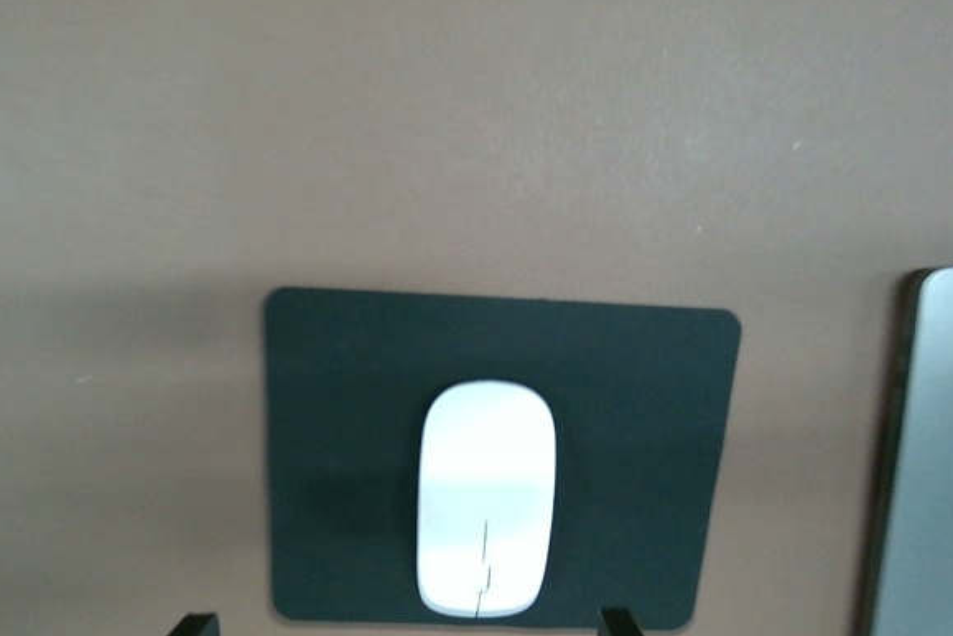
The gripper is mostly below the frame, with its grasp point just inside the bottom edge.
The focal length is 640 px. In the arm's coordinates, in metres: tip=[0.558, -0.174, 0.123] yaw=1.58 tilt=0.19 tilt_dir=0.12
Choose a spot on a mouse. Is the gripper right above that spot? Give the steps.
Mouse: at (489, 439)
Where the gripper would land: (423, 447)
Gap right in the image ≈ 0.029 m
Gap up in the image ≈ 0.003 m
Image right, in the arm's axes = (cos(yaw), sin(yaw)) = (cos(1.58), sin(1.58)) = (-0.009, 1.000)
Image up, in the arm's axes = (-sin(yaw), cos(yaw)) = (-1.000, -0.009)
Move = gap right × image right + gap up × image up = 0.029 × (-0.009, 1.000) + 0.003 × (-1.000, -0.009) = (-0.003, 0.029) m
New position = tip + move = (0.558, -0.174) + (-0.003, 0.029) = (0.555, -0.145) m
Length of the move = √((-0.003)² + 0.029²) = 0.029 m
Lined up (within 0.02 m)? 0.029 ≥ 0.02, so no
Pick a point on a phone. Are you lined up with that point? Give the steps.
Phone: at (917, 625)
Where the gripper would land: (423, 447)
Gap right in the image ≈ 0.248 m
Gap up in the image ≈ -0.105 m
Image right, in the arm's axes = (cos(yaw), sin(yaw)) = (cos(1.58), sin(1.58)) = (-0.009, 1.000)
Image up, in the arm's axes = (-sin(yaw), cos(yaw)) = (-1.000, -0.009)
Move = gap right × image right + gap up × image up = 0.248 × (-0.009, 1.000) + (-0.105) × (-1.000, -0.009) = (0.103, 0.249) m
New position = tip + move = (0.558, -0.174) + (0.103, 0.249) = (0.661, 0.075) m
Length of the move = √(0.103² + 0.249²) = 0.269 m
Lined up (within 0.02 m)? 0.269 ≥ 0.02, so no
